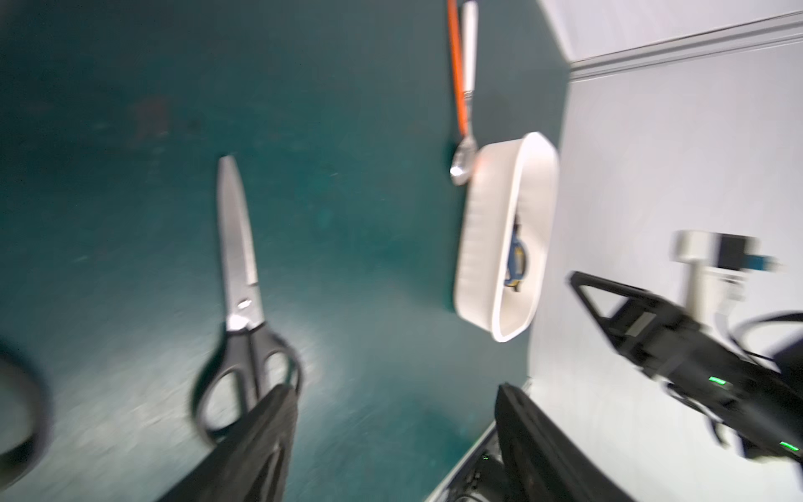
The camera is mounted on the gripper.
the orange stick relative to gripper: 7.2 cm to the right / 6.2 cm up / 28.1 cm forward
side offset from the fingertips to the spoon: 7.5 cm to the right
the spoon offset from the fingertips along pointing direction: 26.8 cm
